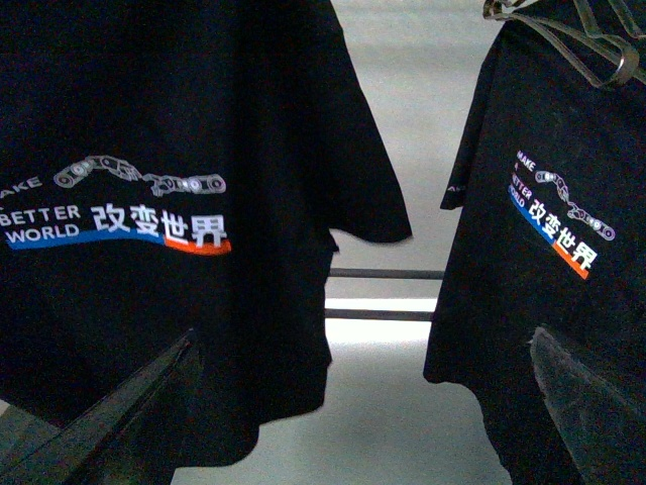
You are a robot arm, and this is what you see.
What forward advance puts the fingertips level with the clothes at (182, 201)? 230 millimeters
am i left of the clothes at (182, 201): no
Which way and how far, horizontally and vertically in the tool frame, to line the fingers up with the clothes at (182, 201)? left by 125 millimeters, then down by 64 millimeters
